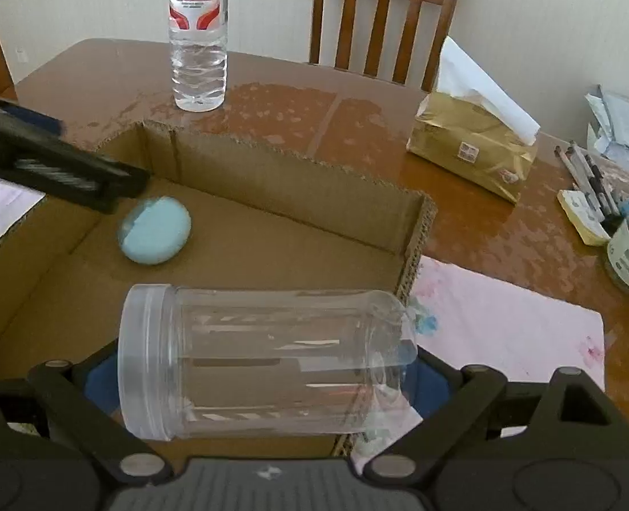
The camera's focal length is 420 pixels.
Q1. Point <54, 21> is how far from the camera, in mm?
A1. About 1249 mm

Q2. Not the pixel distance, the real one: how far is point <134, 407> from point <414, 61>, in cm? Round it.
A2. About 115 cm

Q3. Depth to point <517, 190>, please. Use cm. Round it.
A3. About 39 cm

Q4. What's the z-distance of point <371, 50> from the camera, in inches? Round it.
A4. About 41 in

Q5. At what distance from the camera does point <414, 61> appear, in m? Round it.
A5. About 1.05 m

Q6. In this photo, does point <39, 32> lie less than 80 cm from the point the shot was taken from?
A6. No

